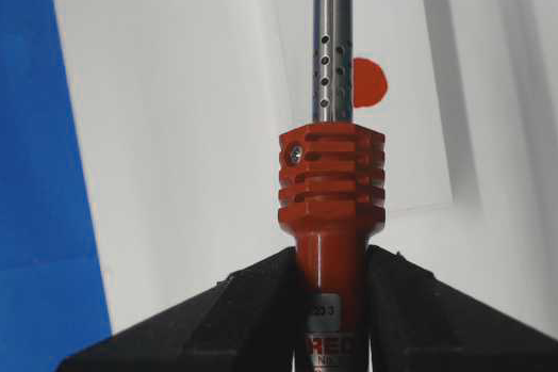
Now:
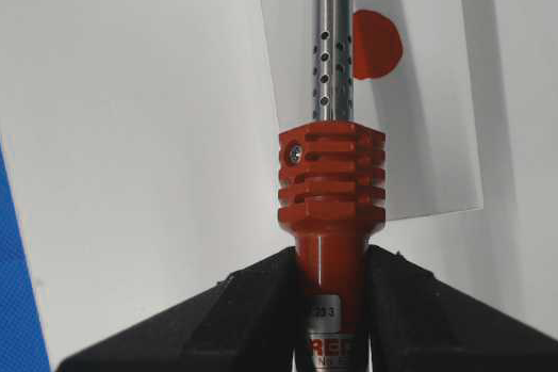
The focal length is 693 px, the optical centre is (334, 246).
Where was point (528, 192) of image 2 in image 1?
[489, 195]
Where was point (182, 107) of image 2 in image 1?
[221, 133]
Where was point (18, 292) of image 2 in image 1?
[90, 279]
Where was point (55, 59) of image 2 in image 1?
[127, 99]
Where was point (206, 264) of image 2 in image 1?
[238, 254]
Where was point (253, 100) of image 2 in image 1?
[276, 128]
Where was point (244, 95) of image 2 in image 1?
[268, 124]
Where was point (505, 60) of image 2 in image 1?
[467, 95]
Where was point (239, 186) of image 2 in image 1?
[264, 193]
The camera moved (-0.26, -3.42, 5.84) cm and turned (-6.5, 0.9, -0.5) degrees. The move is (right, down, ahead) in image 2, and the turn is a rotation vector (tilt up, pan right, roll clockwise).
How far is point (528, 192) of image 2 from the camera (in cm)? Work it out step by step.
Same point in image 1: (489, 195)
Lens distortion: small
Without the rotation = (489, 195) rotated by (6.5, -0.9, 0.5) degrees = (481, 117)
Shift in y = 117 - 192 = -75 px
Pixels from centre = 117 - 246 = -129 px
Depth = (focal length * move down - pixels from centre * move ahead) / shift = (693 * (-3.42) - (-129) * 5.84) / (-75) = (-2370.06 - (-753.36)) / (-75) = -1616.7 / (-75) = 21.6 cm
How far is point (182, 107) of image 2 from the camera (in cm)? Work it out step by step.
Same point in image 1: (221, 133)
Lens distortion: small
Without the rotation = (221, 133) rotated by (6.5, -0.9, 0.5) degrees = (208, 49)
Shift in y = 49 - 107 = -58 px
Pixels from centre = 49 - 246 = -197 px
Depth = (focal length * move down - pixels from centre * move ahead) / shift = (693 * (-3.42) - (-197) * 5.84) / (-58) = (-2370.06 - (-1150.48)) / (-58) = -1219.58 / (-58) = 21.0 cm
